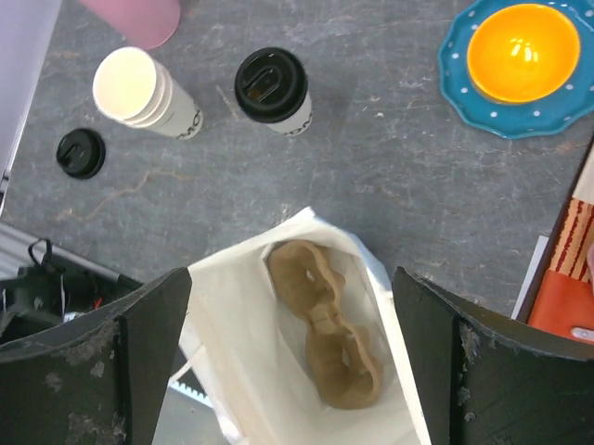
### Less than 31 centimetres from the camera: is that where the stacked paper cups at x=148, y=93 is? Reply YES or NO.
NO

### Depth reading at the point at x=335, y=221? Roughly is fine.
51 centimetres

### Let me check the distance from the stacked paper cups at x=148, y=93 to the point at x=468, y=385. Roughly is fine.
45 centimetres

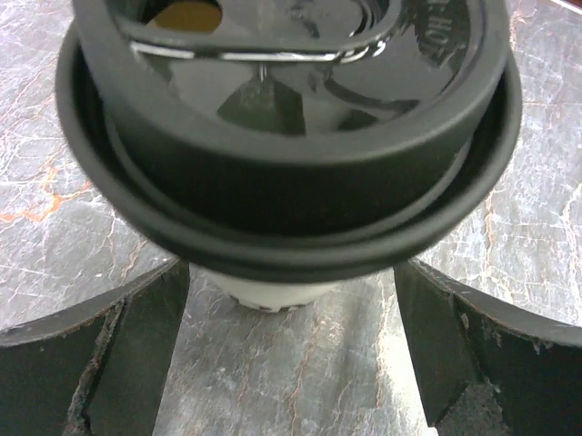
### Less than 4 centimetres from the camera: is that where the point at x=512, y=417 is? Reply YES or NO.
NO

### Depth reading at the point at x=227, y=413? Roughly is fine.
14 centimetres

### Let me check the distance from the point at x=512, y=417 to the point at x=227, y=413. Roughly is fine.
11 centimetres

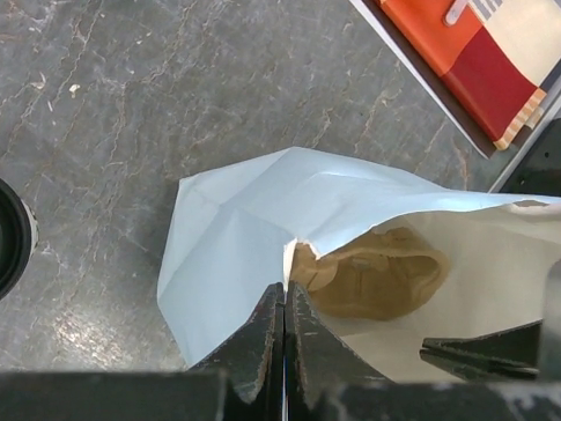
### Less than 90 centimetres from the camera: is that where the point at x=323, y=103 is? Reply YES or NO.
YES

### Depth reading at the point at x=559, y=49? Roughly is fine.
51 centimetres

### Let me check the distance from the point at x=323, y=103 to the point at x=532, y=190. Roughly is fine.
24 centimetres

